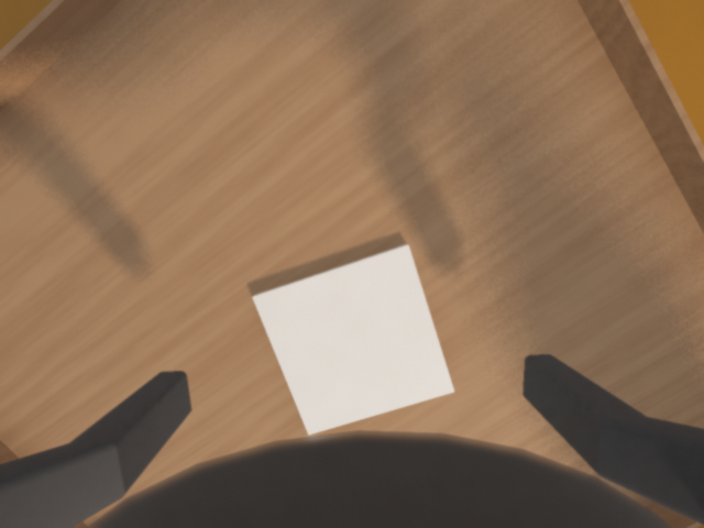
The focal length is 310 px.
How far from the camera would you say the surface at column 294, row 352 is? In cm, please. 12.2 centimetres
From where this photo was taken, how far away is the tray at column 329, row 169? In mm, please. 113 millimetres
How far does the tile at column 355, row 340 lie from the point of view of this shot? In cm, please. 12.1 centimetres
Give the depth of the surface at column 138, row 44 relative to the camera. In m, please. 0.107 metres
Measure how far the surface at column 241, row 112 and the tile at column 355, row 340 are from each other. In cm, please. 9.2 centimetres
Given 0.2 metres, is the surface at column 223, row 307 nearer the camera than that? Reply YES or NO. YES
